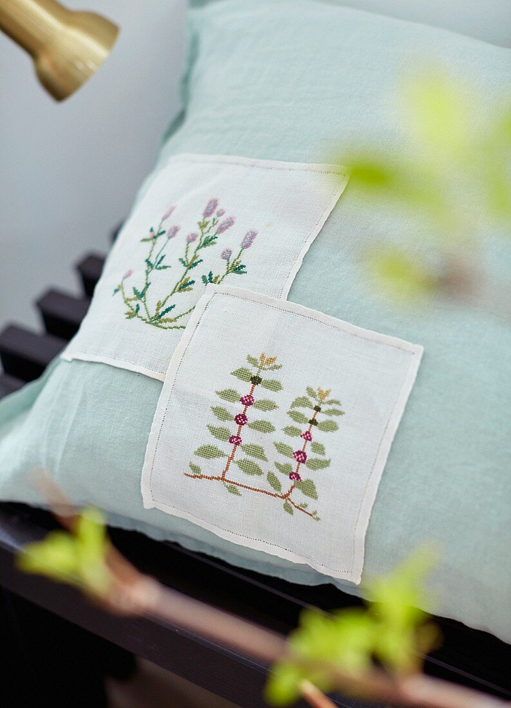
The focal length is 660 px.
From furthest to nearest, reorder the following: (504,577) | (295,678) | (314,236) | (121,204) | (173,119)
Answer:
(121,204)
(173,119)
(314,236)
(504,577)
(295,678)

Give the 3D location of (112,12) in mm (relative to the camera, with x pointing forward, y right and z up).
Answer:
(1015, -219, 523)

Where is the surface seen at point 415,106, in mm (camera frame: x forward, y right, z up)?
(319, 77, 119)

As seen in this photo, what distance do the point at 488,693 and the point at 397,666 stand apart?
216mm

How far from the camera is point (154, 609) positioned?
64cm

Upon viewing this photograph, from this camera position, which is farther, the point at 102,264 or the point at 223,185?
the point at 102,264

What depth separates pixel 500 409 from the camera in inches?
20.9

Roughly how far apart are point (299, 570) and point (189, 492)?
0.13 metres

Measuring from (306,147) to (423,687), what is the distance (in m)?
0.49

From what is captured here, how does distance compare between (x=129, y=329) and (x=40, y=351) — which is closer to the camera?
(x=129, y=329)

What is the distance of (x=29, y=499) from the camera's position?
70 centimetres

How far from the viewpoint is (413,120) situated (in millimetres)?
566

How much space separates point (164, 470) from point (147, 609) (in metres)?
0.15

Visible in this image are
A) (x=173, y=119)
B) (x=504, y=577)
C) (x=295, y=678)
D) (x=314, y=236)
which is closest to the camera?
(x=295, y=678)

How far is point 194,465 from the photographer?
0.59 metres

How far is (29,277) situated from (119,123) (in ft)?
1.28

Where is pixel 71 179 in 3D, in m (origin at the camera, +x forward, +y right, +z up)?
(1.23, -0.34, 0.32)

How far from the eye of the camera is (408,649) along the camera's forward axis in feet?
1.89

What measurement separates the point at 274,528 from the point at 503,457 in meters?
0.20

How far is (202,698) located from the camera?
1064mm

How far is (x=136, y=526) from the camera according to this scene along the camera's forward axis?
2.25 ft

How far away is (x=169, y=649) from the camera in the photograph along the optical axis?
0.66 metres

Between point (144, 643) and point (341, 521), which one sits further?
point (144, 643)
